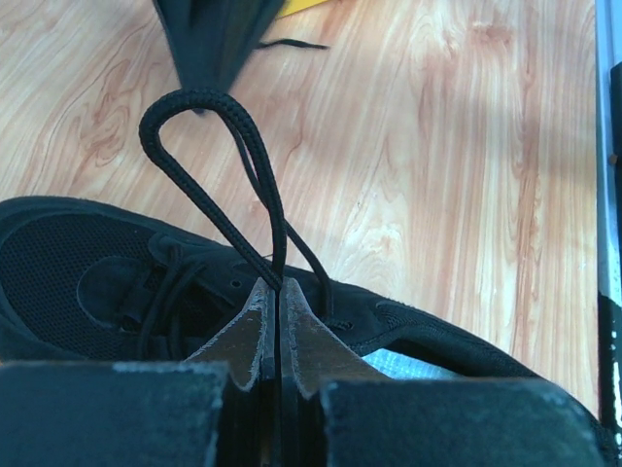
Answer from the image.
| proximity winner the spot at pixel (397, 118) vs the spot at pixel (610, 139) | spot at pixel (397, 118) |
| camera depth of the spot at pixel (607, 269) (mm) | 340 |
| farther item, the spot at pixel (583, 331) vs the spot at pixel (6, 74) | spot at pixel (583, 331) |
| camera depth of the spot at pixel (286, 191) (mm) | 277 |
